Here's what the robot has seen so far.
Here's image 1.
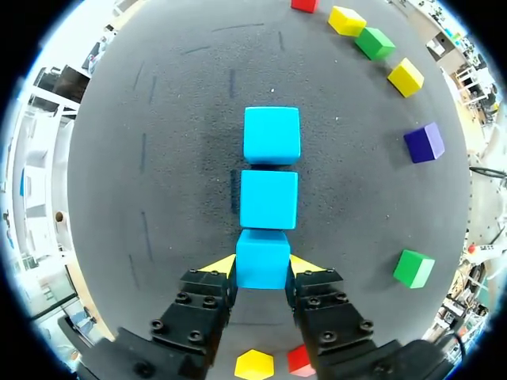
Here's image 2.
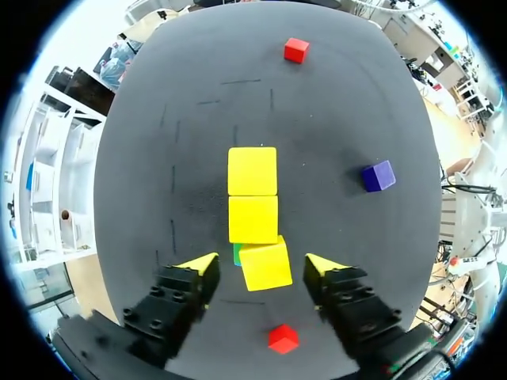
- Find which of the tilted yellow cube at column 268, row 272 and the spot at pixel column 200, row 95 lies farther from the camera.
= spot at pixel column 200, row 95
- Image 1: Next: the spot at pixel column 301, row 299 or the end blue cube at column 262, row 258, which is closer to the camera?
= spot at pixel column 301, row 299
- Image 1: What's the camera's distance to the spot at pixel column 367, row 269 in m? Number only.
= 0.113
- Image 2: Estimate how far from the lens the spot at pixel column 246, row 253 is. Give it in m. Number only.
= 0.099
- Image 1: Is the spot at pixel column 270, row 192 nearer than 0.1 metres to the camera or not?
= yes
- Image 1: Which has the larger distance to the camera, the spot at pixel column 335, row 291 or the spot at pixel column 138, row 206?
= spot at pixel column 138, row 206
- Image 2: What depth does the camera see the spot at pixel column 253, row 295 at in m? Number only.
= 0.183
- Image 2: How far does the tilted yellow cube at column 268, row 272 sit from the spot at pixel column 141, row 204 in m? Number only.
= 0.207
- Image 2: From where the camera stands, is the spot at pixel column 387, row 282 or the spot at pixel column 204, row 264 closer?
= spot at pixel column 204, row 264
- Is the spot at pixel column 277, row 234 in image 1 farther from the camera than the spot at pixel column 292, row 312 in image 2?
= no
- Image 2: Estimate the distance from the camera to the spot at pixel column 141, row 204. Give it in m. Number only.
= 0.197
